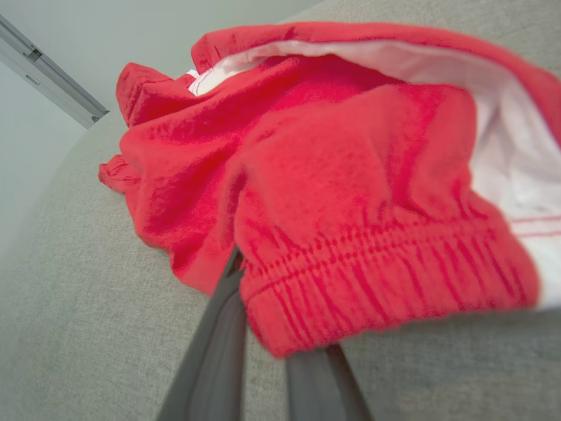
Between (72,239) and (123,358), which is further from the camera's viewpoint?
(72,239)

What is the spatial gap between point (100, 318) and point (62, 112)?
2.974 feet

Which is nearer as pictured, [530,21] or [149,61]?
[530,21]

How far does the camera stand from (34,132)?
74.2cm

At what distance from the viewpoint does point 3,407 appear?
0.223 m

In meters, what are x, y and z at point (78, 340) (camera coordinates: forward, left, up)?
(0.203, 0.154, -0.099)

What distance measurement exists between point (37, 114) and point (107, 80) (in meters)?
0.223

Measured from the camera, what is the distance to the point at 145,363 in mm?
160

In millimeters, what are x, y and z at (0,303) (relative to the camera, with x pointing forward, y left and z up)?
(323, 354, -118)

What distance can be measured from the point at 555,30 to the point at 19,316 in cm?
47.2

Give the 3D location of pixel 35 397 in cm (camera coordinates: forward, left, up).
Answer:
(20.3, 19.3, -14.9)

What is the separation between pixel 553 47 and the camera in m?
0.136

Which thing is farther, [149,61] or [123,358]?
[149,61]

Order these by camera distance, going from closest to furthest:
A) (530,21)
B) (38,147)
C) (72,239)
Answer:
(530,21)
(72,239)
(38,147)

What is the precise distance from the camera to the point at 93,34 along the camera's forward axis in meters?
0.705

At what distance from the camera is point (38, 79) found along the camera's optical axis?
76.2 centimetres

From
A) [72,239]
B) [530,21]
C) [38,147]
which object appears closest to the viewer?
[530,21]

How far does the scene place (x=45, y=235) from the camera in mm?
340

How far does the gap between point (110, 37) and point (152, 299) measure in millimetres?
829

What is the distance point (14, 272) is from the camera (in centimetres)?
34.1

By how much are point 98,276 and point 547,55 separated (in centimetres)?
31.6

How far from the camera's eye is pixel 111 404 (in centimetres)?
16.1

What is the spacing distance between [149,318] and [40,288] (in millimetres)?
198
